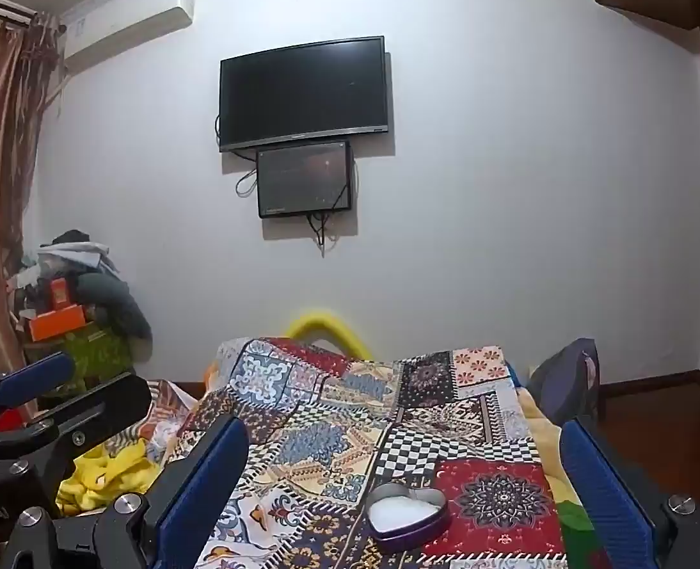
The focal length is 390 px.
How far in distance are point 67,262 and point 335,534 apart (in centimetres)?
174.1

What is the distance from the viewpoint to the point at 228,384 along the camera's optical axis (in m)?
0.829

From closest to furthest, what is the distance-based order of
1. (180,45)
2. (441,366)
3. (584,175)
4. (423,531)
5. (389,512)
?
1. (423,531)
2. (389,512)
3. (441,366)
4. (584,175)
5. (180,45)

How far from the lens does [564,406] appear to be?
133.9cm

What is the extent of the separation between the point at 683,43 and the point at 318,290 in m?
2.357

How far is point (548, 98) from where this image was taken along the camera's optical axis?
1.441m

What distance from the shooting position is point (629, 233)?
1.489 m

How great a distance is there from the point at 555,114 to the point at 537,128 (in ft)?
0.382

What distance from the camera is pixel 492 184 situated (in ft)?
5.061

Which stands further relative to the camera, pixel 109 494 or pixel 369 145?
pixel 369 145

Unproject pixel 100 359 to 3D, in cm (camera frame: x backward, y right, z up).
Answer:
(-157.3, -118.7, -32.1)

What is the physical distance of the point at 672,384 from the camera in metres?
1.579

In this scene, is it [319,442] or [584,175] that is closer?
[319,442]

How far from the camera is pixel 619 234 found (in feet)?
4.913

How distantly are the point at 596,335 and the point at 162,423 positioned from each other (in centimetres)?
179.3

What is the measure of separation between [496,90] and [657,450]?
66.61 inches

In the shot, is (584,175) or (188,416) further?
(584,175)

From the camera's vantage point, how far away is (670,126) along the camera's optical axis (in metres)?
1.358

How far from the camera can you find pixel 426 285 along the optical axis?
5.413 feet

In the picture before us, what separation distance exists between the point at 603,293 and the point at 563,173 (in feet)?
1.930

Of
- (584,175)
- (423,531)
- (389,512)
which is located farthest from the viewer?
(584,175)

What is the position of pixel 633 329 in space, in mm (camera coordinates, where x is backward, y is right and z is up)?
(-1562, 1377, -200)

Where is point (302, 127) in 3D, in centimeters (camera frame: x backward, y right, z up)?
(-152.9, -20.4, 64.1)
